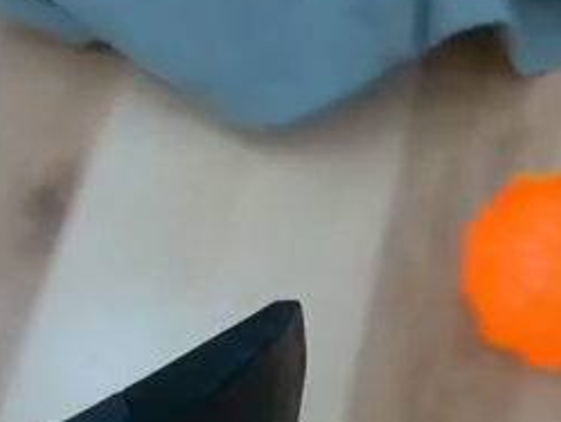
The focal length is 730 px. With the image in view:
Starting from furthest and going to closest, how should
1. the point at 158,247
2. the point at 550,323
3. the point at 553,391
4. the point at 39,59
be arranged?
1. the point at 39,59
2. the point at 158,247
3. the point at 553,391
4. the point at 550,323

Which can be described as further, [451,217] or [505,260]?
[451,217]

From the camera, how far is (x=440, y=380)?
7.71 inches

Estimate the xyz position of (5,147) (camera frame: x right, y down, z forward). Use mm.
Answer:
(-76, -18, 227)

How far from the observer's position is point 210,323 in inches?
8.13

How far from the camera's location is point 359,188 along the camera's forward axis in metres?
0.21

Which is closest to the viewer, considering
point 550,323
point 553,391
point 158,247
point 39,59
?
point 550,323

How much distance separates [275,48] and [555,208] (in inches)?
3.43

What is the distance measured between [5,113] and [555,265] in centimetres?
16.2

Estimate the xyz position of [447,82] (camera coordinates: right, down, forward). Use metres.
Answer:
(0.052, -0.040, 0.221)

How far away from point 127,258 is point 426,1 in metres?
0.11

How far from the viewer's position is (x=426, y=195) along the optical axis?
21.1cm

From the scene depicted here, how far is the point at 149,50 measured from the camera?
0.21 metres

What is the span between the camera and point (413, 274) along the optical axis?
0.20 m

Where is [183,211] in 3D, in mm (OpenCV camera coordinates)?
(-26, 0, 217)

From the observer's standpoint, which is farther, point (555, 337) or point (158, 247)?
point (158, 247)

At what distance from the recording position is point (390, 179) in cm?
21.3

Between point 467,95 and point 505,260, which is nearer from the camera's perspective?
point 505,260

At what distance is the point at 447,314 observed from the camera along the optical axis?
201mm

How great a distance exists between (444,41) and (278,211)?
7.5cm

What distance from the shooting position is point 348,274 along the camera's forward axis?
0.21 m

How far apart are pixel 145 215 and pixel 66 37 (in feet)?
0.19

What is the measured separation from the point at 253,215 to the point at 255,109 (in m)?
0.03
